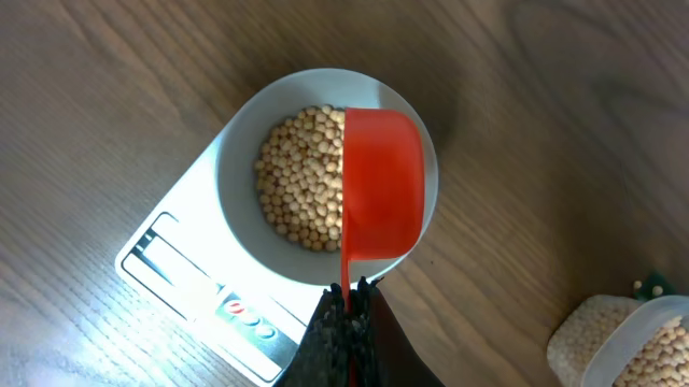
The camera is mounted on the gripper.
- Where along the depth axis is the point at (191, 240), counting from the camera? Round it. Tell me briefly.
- Around 25 cm.
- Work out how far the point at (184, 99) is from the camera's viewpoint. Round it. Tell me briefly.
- 26 cm from the camera.
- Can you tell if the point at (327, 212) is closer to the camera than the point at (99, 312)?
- yes
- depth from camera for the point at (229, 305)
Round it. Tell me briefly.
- About 25 cm from the camera.
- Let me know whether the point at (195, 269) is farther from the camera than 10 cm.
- yes
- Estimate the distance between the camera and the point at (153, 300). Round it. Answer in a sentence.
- It's about 25 cm away.
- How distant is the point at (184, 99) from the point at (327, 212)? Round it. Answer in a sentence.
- I'd say 14 cm.
